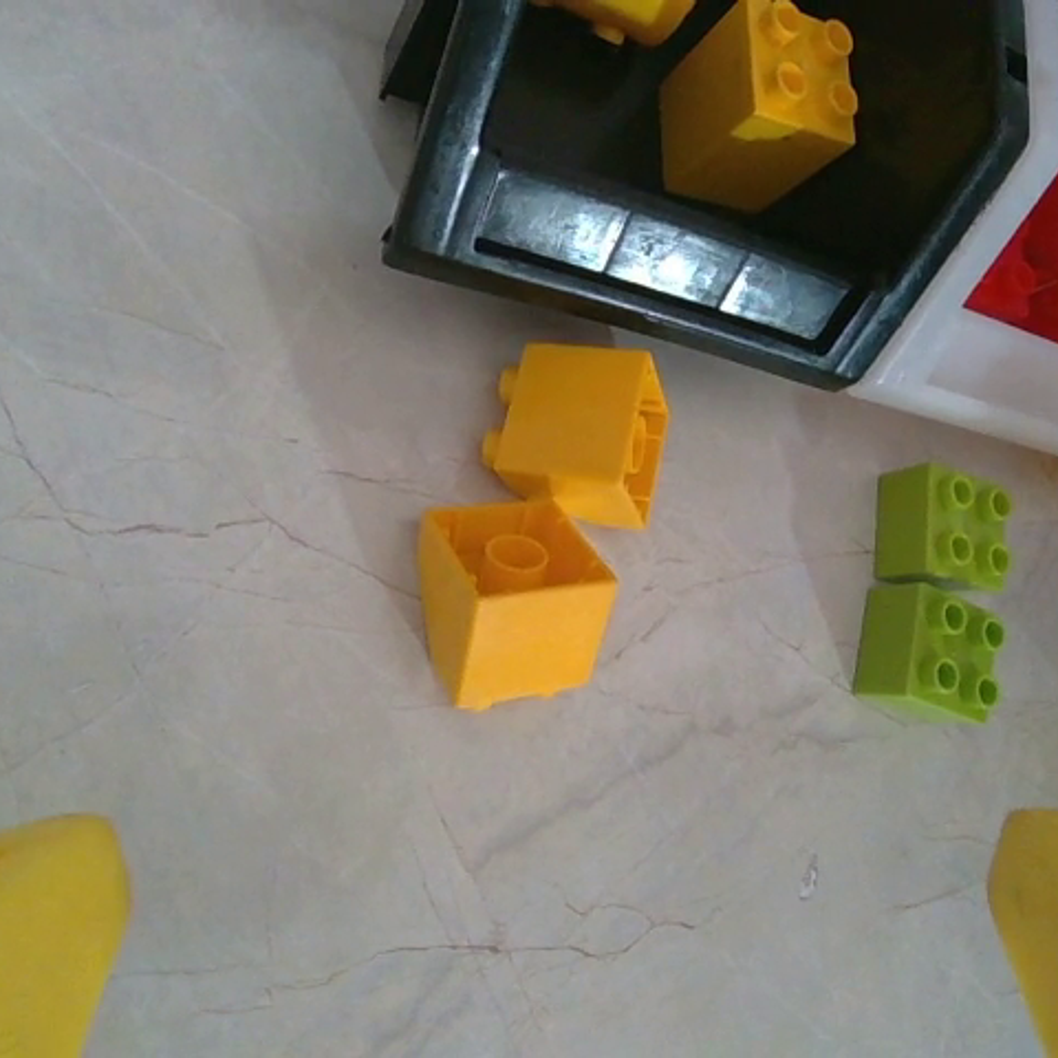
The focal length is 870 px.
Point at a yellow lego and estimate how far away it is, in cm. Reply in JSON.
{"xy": [761, 104], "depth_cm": 19.8}
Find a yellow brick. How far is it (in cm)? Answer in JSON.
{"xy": [514, 585], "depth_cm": 17.5}
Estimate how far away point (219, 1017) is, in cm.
16.0
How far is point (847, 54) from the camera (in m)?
0.210
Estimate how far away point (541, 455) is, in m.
0.186
